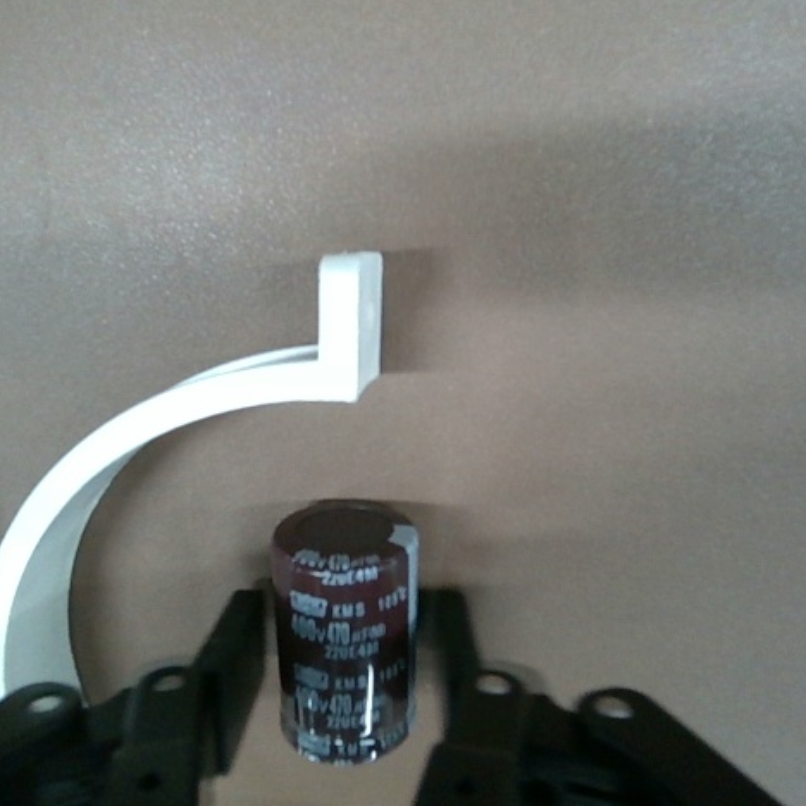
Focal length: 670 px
in the cam frame, jaws up or down toward the dark brown capacitor at (x=345, y=631)
Needs to go up.
Guess how far the dark brown capacitor at (x=345, y=631) is from the lens.
Somewhere near 130 millimetres.
